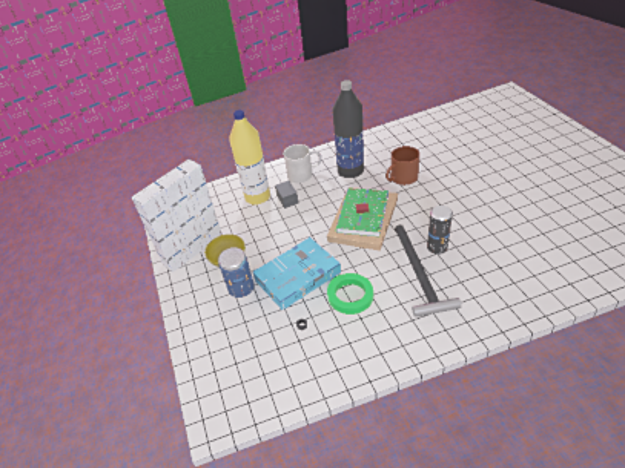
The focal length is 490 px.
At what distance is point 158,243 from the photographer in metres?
1.316

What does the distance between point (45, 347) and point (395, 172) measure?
181.7cm

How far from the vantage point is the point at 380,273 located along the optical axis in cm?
133.1

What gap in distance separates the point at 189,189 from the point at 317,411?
661 millimetres

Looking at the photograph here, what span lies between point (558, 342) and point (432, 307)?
3.559 ft

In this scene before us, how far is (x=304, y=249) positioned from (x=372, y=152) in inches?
20.48

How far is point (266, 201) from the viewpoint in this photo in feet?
5.206

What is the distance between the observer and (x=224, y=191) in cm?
164.9

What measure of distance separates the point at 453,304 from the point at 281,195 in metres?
0.603

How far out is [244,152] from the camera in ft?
4.721

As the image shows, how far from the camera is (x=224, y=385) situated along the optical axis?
3.706 ft

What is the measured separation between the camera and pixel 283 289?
1270 millimetres

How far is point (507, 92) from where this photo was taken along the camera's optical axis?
1877 millimetres

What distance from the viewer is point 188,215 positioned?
4.436ft

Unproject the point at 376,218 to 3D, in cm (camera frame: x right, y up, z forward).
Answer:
(17.7, 4.3, 141.9)

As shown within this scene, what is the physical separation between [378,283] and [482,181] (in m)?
0.499

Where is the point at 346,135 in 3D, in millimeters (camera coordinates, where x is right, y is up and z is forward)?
(98, 296, 1513)

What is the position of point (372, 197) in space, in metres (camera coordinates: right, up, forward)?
(0.172, 0.108, 1.486)
